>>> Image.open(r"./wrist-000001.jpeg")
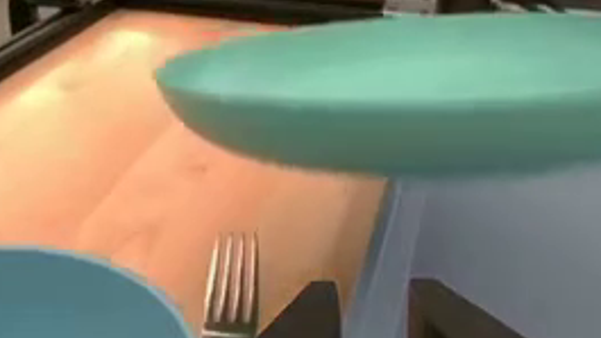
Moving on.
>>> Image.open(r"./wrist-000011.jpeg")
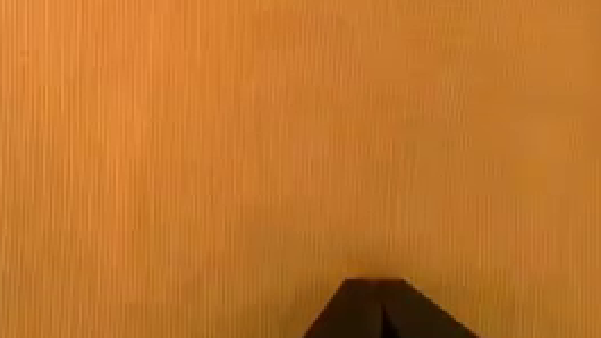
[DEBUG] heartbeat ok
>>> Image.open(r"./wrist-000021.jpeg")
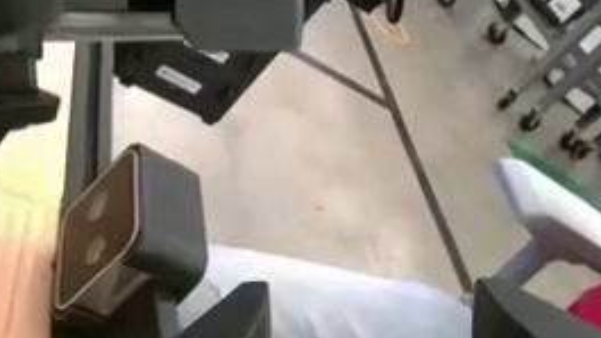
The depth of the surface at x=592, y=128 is 158.7 in.
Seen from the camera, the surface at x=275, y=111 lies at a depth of 88.4 in.
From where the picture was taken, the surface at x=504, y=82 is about 171.9 in away.
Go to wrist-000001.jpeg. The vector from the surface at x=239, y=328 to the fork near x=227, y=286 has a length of 1.3 in.
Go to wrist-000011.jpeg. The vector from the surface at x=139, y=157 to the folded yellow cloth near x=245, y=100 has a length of 0.7 in.
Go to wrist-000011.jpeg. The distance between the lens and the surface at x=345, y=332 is 3.4 in.
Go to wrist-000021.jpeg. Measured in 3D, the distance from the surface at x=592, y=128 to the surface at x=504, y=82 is 23.3 in.
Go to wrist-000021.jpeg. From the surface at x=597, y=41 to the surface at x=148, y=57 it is 143.4 in.
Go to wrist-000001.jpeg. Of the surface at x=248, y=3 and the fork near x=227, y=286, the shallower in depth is the fork near x=227, y=286.
